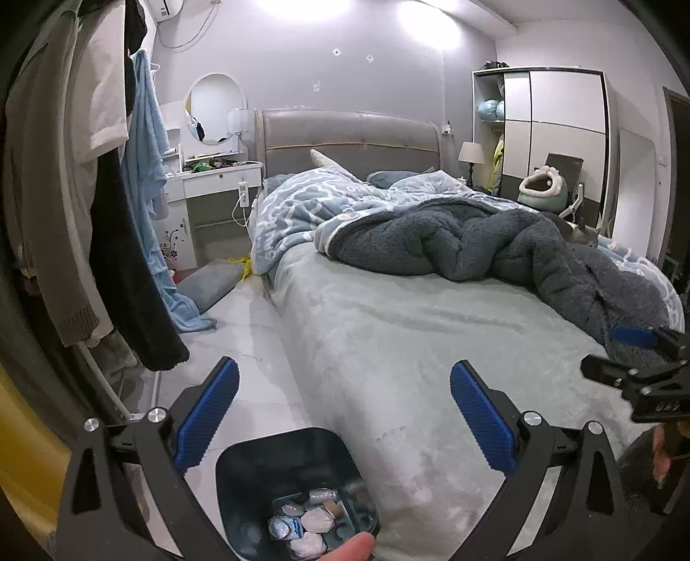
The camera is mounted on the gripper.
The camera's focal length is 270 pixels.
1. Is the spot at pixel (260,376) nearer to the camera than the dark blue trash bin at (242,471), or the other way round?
The dark blue trash bin at (242,471) is nearer.
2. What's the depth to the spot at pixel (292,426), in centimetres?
I'd estimate 69.2 cm.
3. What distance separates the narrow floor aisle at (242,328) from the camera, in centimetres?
Roughly 111.5 cm from the viewpoint.
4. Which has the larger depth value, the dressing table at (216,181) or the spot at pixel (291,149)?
The spot at pixel (291,149), by depth.
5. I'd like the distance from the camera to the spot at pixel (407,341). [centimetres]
Depth: 37.0 cm.
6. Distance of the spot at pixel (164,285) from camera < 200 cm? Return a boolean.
true
